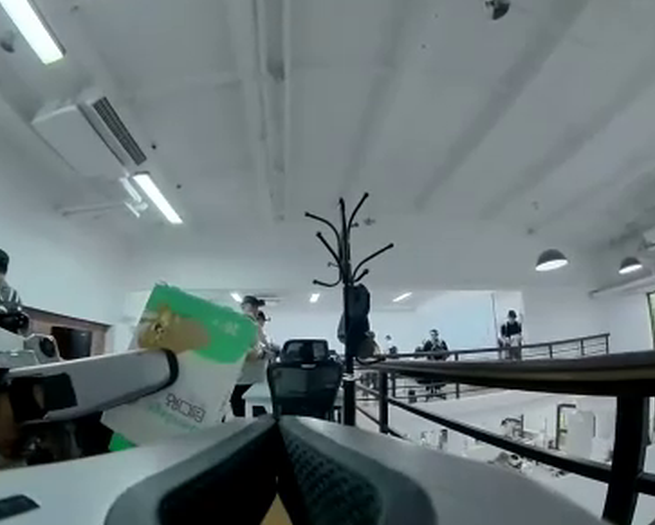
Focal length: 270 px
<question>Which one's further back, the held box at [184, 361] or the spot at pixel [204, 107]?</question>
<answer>the spot at pixel [204, 107]</answer>
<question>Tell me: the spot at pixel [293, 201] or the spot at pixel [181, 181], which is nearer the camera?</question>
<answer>the spot at pixel [181, 181]</answer>
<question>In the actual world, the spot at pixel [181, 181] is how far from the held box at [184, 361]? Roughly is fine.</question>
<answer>16 feet</answer>
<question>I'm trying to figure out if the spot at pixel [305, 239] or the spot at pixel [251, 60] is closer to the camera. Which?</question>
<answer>the spot at pixel [251, 60]</answer>
